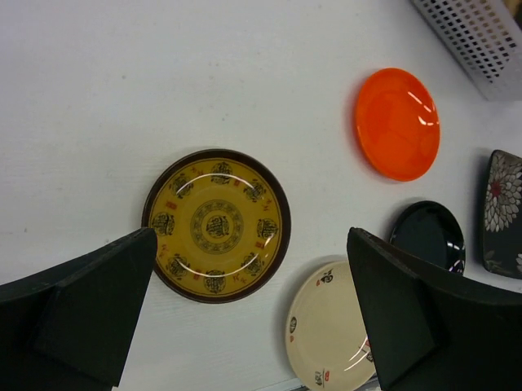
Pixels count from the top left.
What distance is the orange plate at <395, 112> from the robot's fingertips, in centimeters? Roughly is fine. 36 cm away.
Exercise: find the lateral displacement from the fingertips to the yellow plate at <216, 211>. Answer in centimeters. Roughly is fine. For the yellow plate at <216, 211>: 4 cm to the left.
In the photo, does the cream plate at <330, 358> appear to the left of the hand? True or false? False.
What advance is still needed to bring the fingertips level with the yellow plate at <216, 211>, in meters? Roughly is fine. That'd be 0.11 m.
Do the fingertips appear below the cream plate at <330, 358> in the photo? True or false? False.
